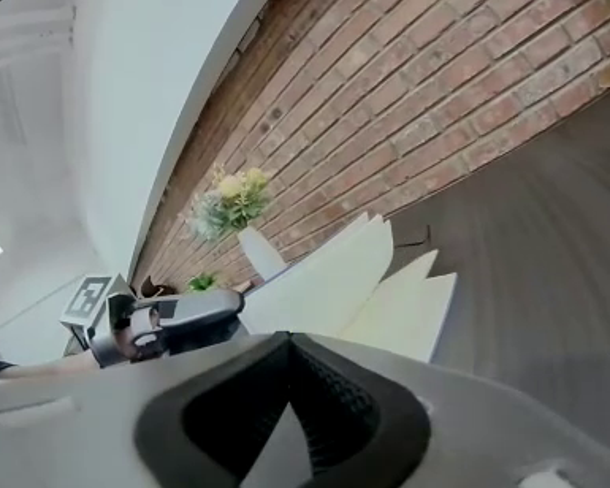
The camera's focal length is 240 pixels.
Q: Say which is nearer to the lens: the point at (501,336) or the point at (103,91).
A: the point at (501,336)
Q: Guess how far the point at (460,179) is from the lens. I need it in inches.
A: approximately 19.9 in
Q: Tell me the distance between the camera and the point at (284,241). I need it in inches.
A: approximately 36.5 in
Q: Which one is closer to the lens, the point at (474,252) or the point at (366,151), in this image?
A: the point at (474,252)
Q: Next, the distance between the point at (366,151) and the point at (474,252). I need it in inches.
A: approximately 15.9 in
Q: If I'm looking through this camera, how far away is the point at (181,184) in inches?
A: approximately 43.8 in
